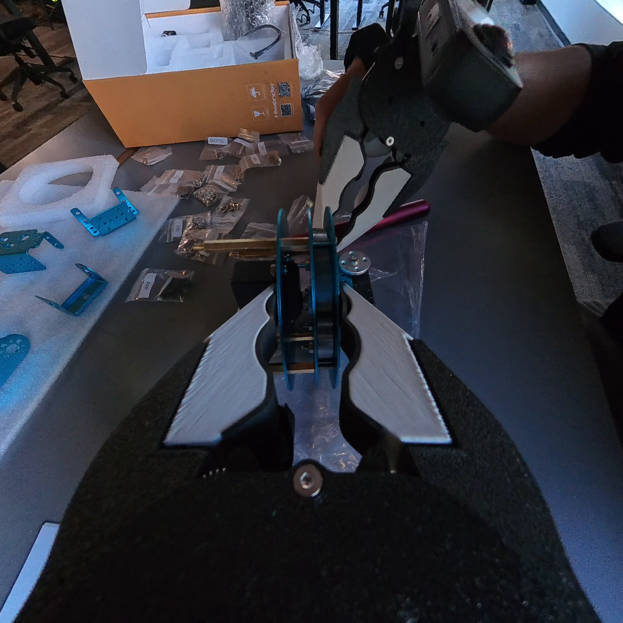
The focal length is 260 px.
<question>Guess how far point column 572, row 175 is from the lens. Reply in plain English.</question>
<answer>The distance from the camera to point column 572, row 175 comes out to 149.4 cm.</answer>
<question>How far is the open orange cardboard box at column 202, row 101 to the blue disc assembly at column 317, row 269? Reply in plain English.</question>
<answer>The segment joining the open orange cardboard box at column 202, row 101 and the blue disc assembly at column 317, row 269 has a length of 40.4 cm.</answer>
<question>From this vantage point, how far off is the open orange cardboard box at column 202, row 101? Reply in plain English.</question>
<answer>Looking through the camera, the open orange cardboard box at column 202, row 101 is about 37.2 cm away.</answer>
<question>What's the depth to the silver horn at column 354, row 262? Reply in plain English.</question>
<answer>Relative to the camera, the silver horn at column 354, row 262 sits at a depth of 16.6 cm.</answer>
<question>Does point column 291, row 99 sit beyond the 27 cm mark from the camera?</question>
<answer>Yes</answer>
